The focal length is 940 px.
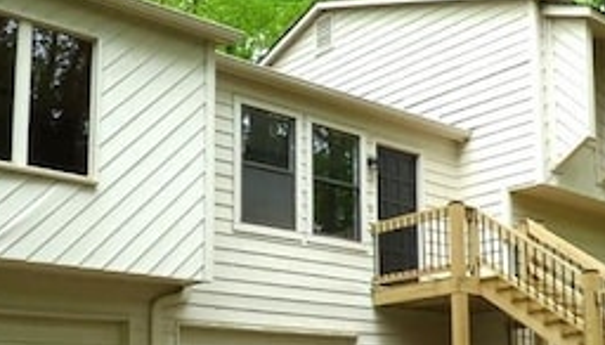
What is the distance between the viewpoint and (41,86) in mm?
8398

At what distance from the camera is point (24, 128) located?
821 cm

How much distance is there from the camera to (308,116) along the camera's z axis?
1129 cm

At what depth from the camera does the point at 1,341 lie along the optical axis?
8.58 metres

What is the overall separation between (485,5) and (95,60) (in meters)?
5.93

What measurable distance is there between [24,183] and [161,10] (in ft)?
7.10

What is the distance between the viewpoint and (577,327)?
9493 millimetres

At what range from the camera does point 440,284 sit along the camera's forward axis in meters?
10.8

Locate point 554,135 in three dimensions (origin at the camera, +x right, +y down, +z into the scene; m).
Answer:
(3.17, -0.46, 11.67)

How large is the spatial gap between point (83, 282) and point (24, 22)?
2467 mm

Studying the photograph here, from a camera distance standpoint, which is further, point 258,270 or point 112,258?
point 258,270

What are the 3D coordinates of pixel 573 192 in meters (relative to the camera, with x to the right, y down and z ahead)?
(3.50, 0.26, 11.95)

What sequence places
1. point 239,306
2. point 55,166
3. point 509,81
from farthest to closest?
point 509,81 → point 239,306 → point 55,166

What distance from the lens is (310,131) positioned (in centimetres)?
1130

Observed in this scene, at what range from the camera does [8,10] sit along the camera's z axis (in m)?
8.27

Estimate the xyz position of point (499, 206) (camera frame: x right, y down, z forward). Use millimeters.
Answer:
(2566, 445, 12060)

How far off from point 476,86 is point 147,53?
204 inches

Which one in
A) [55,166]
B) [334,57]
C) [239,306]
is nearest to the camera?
[55,166]

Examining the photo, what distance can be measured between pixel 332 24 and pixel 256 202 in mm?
4872

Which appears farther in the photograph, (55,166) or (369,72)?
(369,72)

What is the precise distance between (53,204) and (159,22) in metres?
2.15

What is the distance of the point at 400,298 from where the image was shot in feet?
37.0
